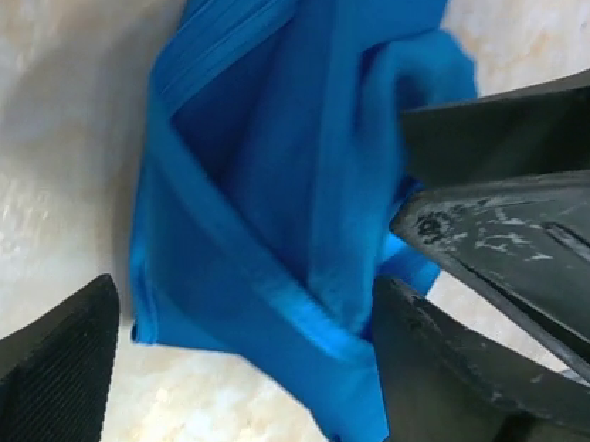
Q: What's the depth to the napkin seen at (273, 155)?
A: 19.5 centimetres
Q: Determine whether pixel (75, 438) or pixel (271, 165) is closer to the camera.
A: pixel (75, 438)
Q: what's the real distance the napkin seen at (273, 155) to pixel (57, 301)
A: 9.5 centimetres
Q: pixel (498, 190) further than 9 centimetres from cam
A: yes
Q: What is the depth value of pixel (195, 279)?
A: 18.5 centimetres
